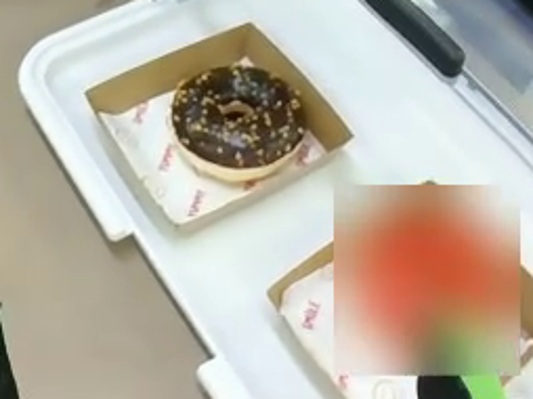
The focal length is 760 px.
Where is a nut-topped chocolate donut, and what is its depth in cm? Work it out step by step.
Position in the image: (238, 120)
Endpoints: (173, 123), (305, 123)
Span in the image = 305 - 173 = 132 px
Actual span: about 9.0 cm
Depth = focal length * actual span / span in the image = 760 * 9.0 / 132 = 51.8 cm
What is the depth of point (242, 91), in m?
0.53
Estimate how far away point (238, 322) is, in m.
0.46
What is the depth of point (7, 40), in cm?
60.5
